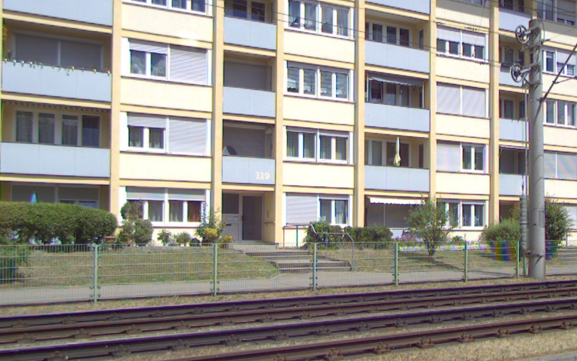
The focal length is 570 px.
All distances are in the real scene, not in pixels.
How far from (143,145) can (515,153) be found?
18945 mm

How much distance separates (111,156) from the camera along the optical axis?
20780 millimetres

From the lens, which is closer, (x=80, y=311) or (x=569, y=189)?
(x=80, y=311)

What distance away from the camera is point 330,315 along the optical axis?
33.4 feet

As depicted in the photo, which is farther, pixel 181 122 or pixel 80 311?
pixel 181 122

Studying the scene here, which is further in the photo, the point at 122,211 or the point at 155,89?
the point at 155,89

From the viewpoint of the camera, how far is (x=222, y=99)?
22470 mm

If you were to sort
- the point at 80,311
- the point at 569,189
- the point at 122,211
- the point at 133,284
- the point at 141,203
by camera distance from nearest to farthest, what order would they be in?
the point at 80,311 < the point at 133,284 < the point at 122,211 < the point at 141,203 < the point at 569,189

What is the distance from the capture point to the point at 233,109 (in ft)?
74.5

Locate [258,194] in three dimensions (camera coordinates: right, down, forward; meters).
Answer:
(-1.25, 0.61, 24.09)

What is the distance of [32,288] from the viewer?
36.4 ft

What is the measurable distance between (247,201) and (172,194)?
11.1 feet

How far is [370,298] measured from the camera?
11.0 meters

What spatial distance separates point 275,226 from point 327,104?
5569mm

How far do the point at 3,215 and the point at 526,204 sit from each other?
15.8 meters

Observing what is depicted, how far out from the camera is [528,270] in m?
17.0

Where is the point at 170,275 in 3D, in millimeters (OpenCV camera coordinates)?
(-3072, 2388, 14882)

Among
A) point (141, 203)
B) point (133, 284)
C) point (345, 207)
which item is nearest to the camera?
point (133, 284)

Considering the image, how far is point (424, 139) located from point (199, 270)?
1433 cm

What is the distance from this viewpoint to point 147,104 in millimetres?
21672

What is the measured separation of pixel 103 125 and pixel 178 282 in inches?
393

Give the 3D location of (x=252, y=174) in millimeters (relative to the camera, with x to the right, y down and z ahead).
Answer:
(-1405, -209, 22729)

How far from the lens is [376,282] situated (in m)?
14.6
